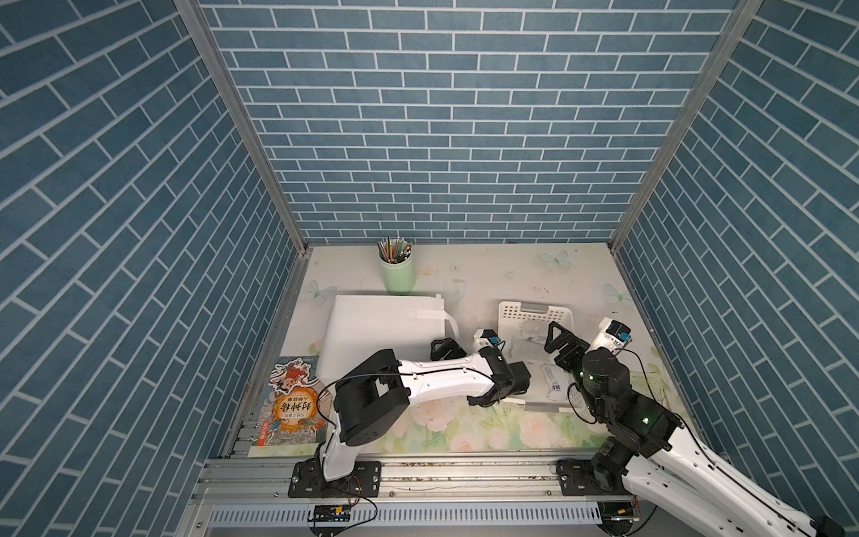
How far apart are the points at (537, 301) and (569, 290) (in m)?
0.118
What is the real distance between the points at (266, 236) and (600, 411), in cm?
102.7
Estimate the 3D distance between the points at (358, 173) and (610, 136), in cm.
76.6
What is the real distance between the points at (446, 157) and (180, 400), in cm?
89.0
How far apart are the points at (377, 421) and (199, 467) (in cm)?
61.2
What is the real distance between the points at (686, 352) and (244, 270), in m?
1.258
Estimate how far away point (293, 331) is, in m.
1.028
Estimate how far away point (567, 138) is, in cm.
95.6
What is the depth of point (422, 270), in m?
1.149
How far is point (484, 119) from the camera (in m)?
0.912
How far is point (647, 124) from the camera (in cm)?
92.8
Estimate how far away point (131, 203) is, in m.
0.590
